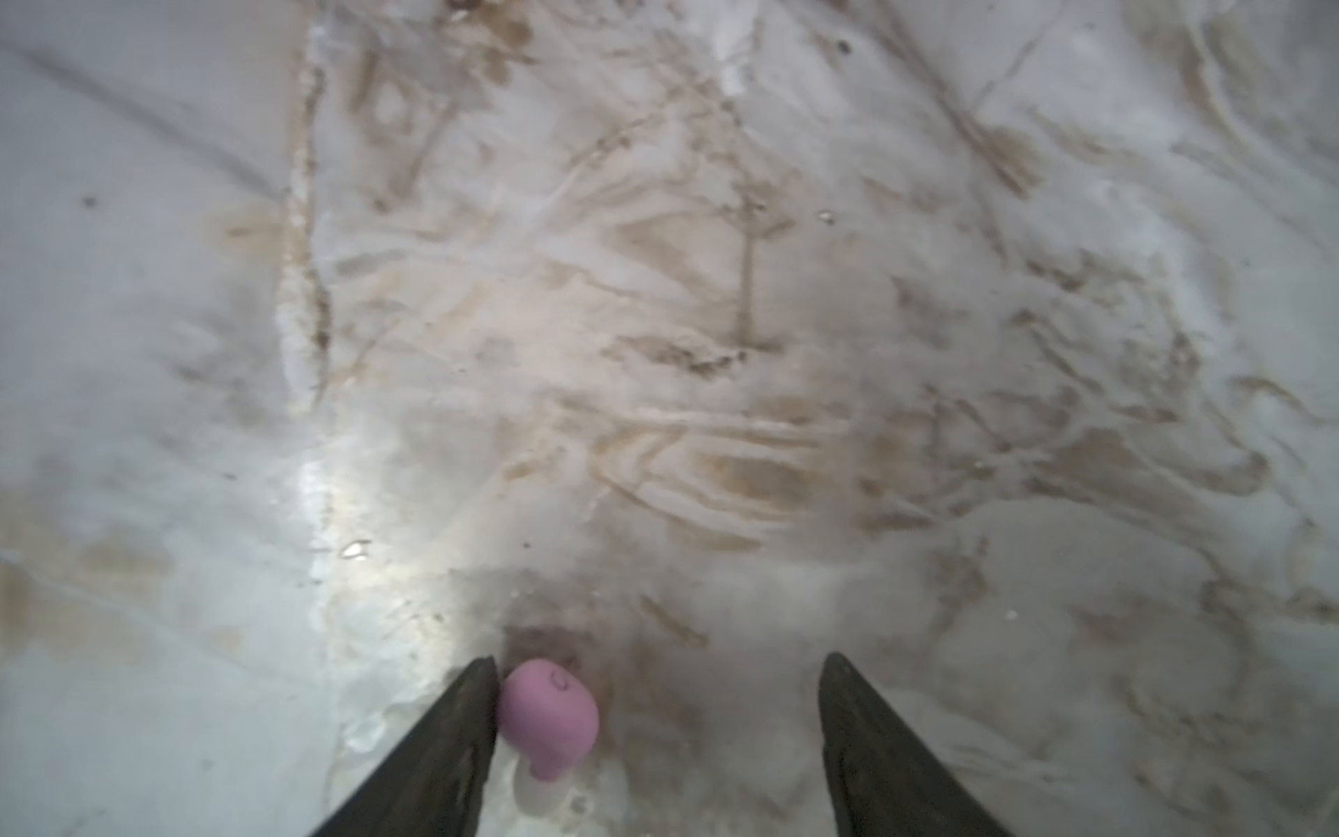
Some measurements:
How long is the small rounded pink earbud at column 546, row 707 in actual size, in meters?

0.031 meters.

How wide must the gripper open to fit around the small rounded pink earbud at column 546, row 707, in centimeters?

1.8 centimeters.

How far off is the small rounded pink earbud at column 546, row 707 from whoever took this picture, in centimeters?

9.3 centimeters.

